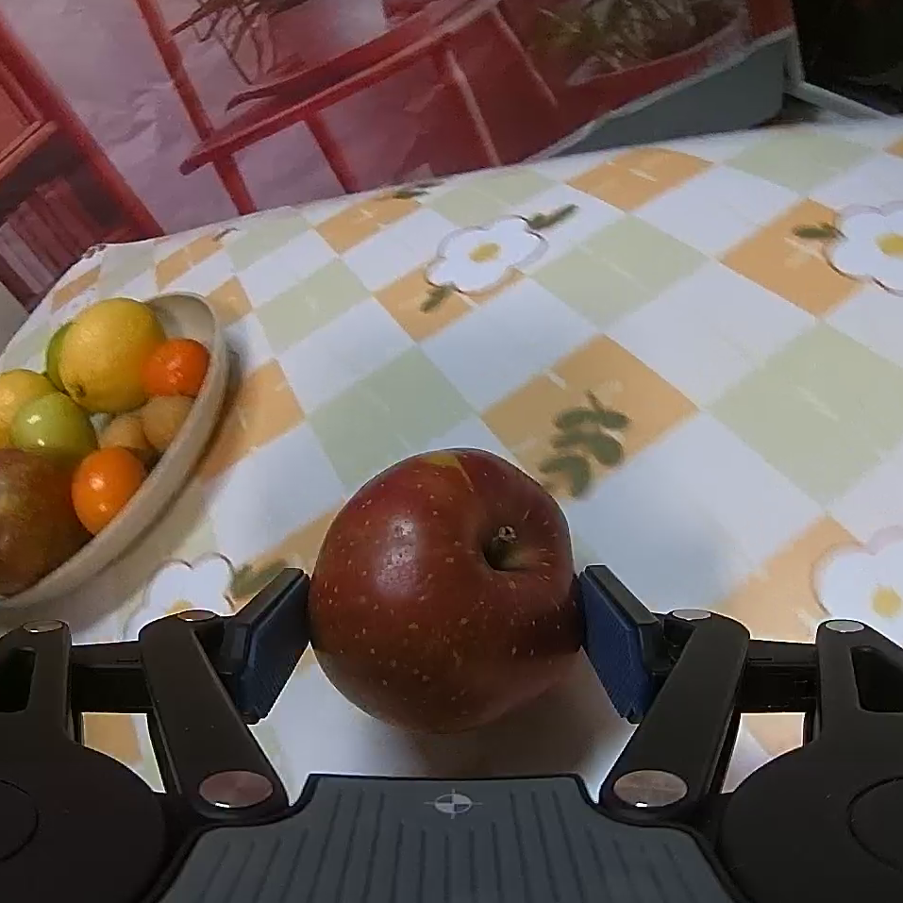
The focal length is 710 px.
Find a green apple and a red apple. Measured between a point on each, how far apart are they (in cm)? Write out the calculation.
Green apple: pixel (54, 425), depth ~ 30.2 cm
Red apple: pixel (442, 591), depth ~ 11.8 cm
Gap in the image plane ~ 18.8 cm
Depth gap = 30.2 - 11.8 = 18.4 cm
Straight-line distance = sqrt(gap in the image plane**2 + depth gap**2) = sqrt(18.8**2 + 18.4**2) = 26.3 cm
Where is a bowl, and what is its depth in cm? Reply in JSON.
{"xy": [185, 314], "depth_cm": 36.0}
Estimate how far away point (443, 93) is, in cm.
85.3
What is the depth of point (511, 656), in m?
0.120
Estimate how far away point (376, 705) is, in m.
0.123
